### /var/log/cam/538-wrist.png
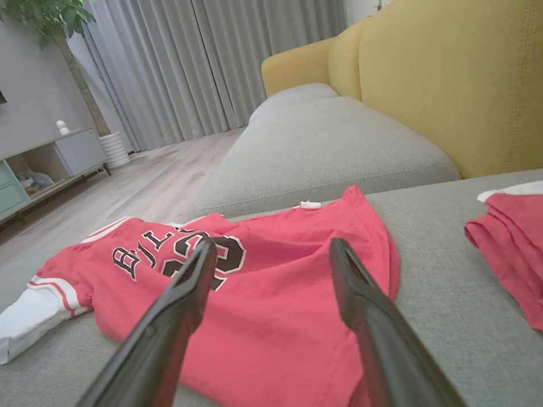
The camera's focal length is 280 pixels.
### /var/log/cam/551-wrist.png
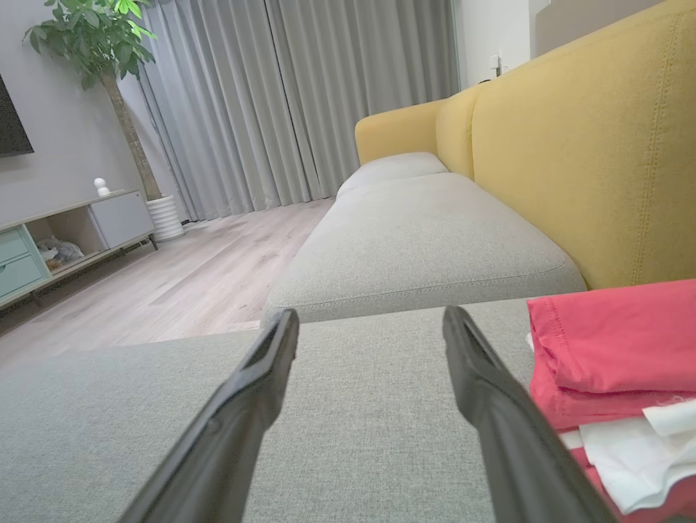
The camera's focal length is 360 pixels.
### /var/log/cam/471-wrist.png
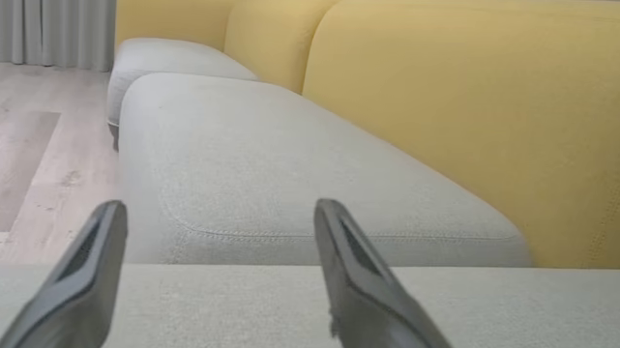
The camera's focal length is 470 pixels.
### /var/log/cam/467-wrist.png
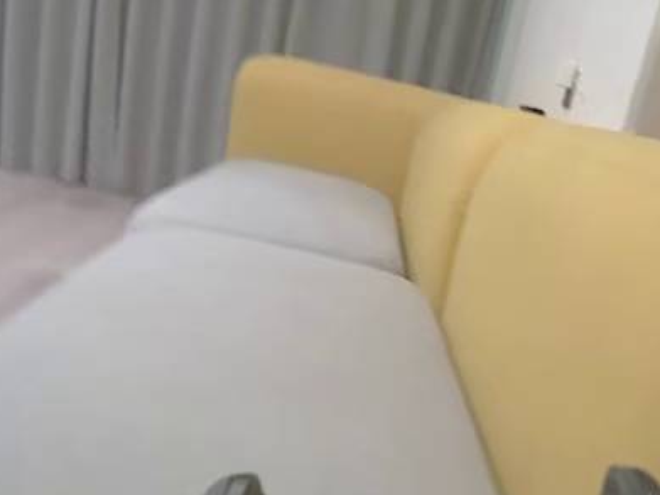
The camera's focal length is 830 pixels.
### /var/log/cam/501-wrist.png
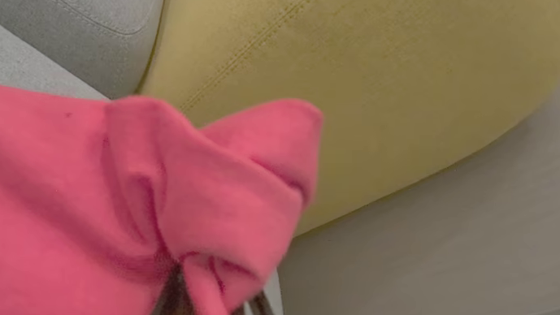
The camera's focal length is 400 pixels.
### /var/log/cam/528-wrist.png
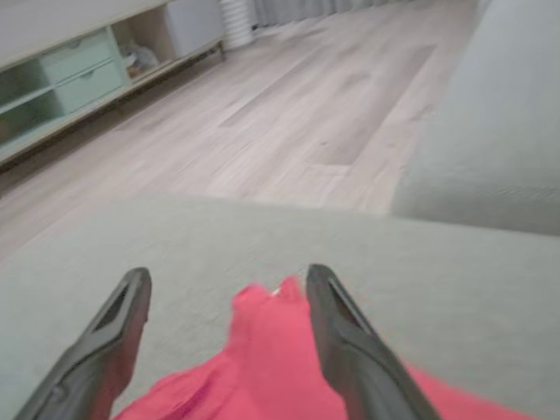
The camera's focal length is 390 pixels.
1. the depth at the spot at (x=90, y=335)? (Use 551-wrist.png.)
5.1ft.
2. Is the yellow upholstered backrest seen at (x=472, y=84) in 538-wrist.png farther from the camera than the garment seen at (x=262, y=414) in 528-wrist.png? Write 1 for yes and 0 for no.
1
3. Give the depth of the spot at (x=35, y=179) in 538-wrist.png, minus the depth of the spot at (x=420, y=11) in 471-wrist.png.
3.5ft.
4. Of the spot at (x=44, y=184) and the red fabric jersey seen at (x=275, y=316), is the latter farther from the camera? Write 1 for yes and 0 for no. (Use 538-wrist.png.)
0
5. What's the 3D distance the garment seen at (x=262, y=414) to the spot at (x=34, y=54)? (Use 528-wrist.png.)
6.7ft.
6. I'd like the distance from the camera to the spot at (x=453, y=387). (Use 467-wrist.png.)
3.3ft.
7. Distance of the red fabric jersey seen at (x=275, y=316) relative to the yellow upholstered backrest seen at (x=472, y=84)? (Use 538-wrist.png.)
1.8ft.
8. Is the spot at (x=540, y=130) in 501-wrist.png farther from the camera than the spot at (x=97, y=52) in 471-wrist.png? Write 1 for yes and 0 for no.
0
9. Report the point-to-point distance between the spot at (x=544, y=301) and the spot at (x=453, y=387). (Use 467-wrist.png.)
0.6ft.
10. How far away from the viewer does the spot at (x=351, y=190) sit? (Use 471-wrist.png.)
2.3ft.
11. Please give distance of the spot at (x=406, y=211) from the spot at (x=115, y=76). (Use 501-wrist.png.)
1.2ft.
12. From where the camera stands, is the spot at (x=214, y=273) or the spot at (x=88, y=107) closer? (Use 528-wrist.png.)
The spot at (x=214, y=273).
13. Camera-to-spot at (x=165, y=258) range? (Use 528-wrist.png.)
1.1ft.
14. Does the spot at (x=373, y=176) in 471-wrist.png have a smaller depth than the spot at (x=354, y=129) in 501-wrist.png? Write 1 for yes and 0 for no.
0
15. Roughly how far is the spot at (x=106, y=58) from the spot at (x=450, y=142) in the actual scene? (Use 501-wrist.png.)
1.2ft.
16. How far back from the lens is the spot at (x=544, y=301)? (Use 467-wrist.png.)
2.8ft.
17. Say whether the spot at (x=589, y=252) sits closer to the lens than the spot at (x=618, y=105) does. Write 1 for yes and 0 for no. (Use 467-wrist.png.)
1
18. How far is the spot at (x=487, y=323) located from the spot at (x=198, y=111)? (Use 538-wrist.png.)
12.4ft.
